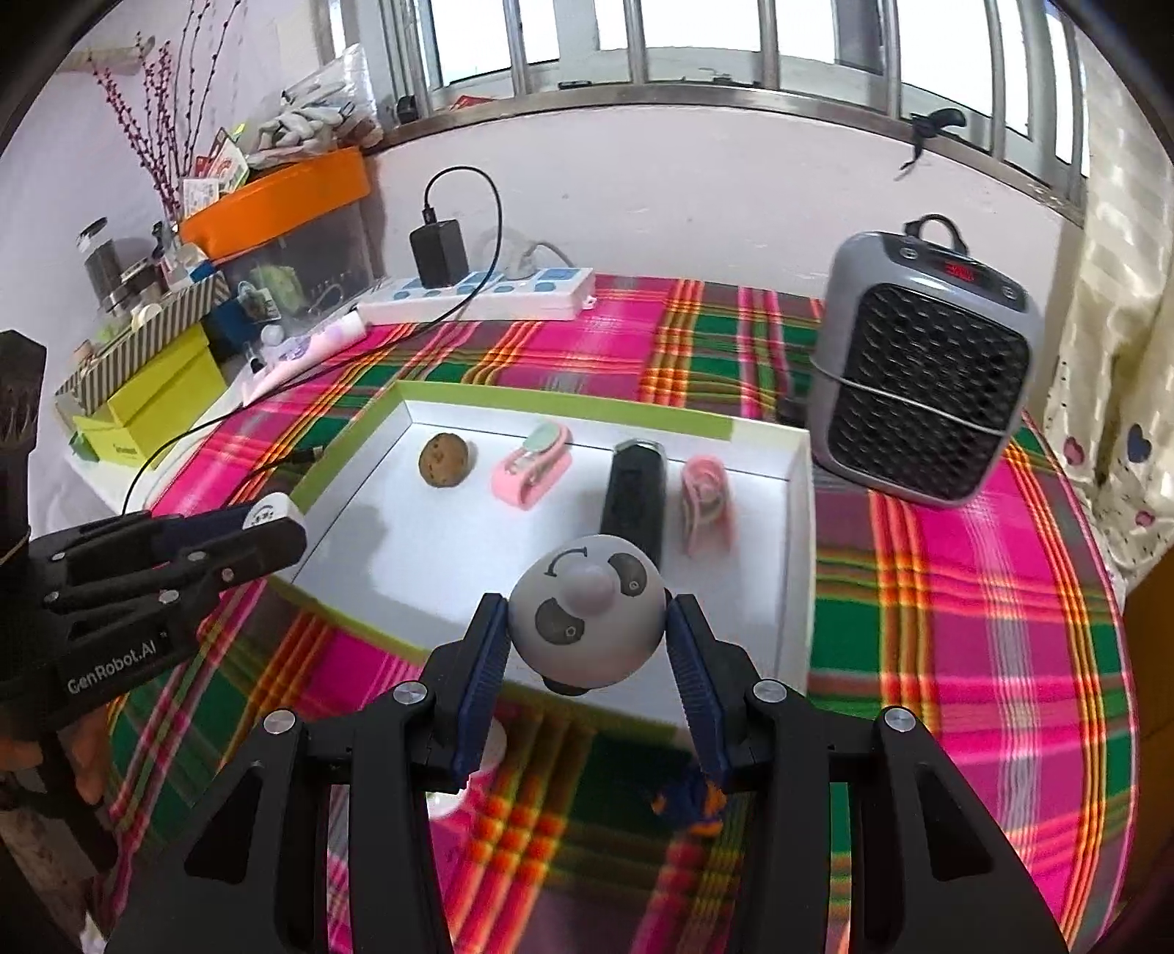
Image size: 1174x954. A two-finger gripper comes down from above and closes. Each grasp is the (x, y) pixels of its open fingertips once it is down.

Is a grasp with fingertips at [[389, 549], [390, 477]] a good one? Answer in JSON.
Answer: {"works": false, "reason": "misses"}

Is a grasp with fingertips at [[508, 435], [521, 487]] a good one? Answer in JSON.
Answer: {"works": false, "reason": "misses"}

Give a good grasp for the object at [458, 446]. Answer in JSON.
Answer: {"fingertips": [[390, 481], [509, 453]]}

